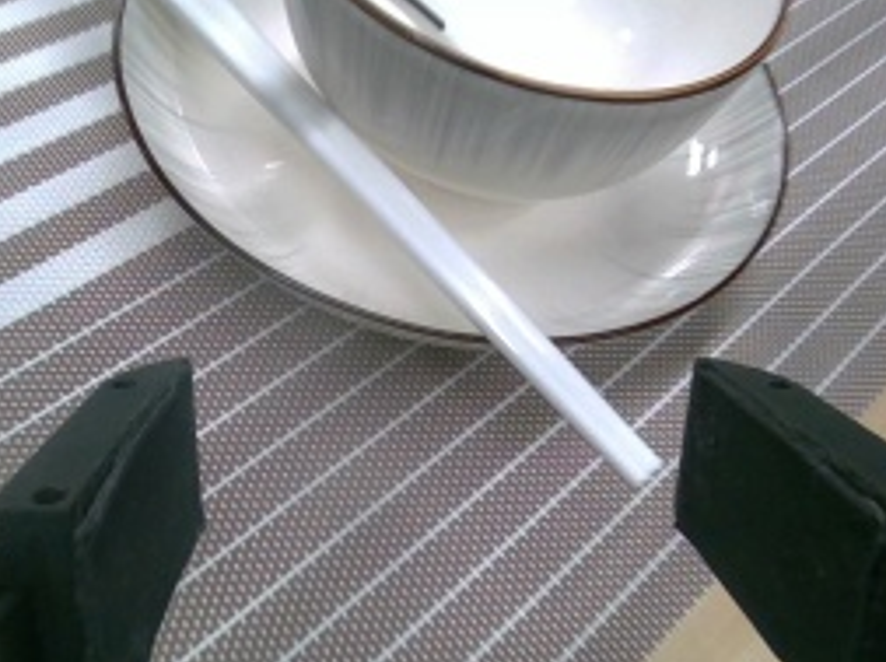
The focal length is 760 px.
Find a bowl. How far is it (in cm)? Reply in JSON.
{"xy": [607, 19], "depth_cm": 20.3}
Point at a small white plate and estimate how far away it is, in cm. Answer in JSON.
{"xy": [604, 260], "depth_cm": 20.5}
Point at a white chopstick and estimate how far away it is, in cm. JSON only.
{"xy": [397, 211], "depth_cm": 16.6}
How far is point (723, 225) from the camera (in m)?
0.200
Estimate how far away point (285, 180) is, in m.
0.206
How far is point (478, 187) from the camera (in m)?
0.172
